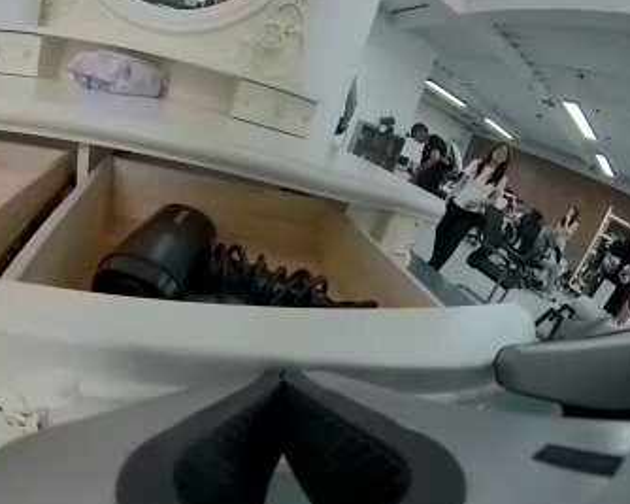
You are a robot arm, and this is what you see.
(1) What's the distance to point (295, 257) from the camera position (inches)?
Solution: 15.2
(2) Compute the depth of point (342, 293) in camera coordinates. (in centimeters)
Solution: 35.6
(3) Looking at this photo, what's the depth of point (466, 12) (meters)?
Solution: 2.094
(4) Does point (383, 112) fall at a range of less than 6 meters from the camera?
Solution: Yes.
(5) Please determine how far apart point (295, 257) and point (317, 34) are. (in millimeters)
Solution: 548
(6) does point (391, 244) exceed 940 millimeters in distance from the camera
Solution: No.
